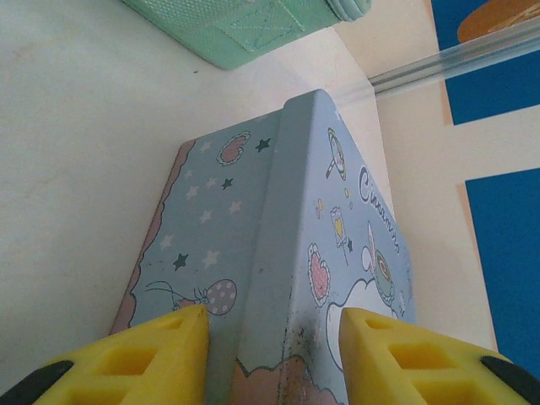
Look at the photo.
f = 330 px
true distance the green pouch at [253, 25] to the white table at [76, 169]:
0.11 m
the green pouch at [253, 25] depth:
0.17 m
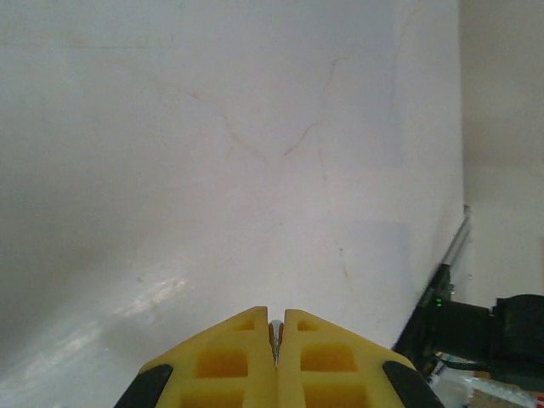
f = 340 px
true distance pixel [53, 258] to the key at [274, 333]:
0.07 m
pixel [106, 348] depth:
0.11 m
